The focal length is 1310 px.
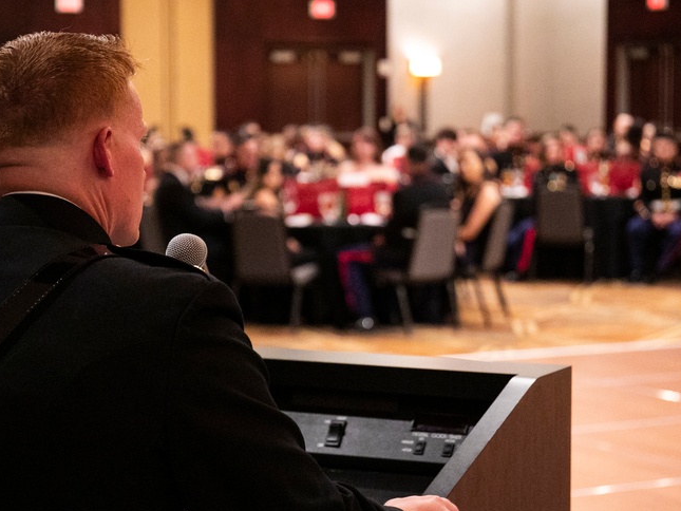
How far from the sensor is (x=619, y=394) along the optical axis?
653 centimetres

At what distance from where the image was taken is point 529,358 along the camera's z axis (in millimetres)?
7711

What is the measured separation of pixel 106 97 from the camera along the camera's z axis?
1313 millimetres

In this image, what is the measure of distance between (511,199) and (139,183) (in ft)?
35.5

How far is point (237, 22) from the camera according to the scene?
1730 centimetres

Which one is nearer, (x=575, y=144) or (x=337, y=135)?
(x=575, y=144)

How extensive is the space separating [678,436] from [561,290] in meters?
5.81

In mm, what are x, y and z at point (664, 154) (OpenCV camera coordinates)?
(3070, -955, 12467)

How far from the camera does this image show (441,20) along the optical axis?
61.5ft

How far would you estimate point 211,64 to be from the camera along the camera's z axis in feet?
56.3

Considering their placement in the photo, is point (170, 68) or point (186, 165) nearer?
point (186, 165)

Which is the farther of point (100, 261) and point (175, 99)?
point (175, 99)

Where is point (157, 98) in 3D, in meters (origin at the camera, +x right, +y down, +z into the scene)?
(-2.35, -2.02, 16.86)

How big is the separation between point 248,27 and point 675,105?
5799 mm

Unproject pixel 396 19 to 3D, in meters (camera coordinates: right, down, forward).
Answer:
(0.78, -3.31, 18.44)

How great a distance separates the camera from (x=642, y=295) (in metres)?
11.0

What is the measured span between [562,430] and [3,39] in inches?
593

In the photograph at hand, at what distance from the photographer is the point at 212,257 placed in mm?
9426

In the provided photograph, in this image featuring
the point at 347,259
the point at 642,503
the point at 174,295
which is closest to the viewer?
the point at 174,295

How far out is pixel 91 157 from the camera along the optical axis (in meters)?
1.32

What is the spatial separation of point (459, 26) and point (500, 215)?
967 centimetres

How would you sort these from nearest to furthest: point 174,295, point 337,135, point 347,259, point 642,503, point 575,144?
point 174,295 < point 642,503 < point 347,259 < point 575,144 < point 337,135

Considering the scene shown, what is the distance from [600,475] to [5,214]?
3.94 meters
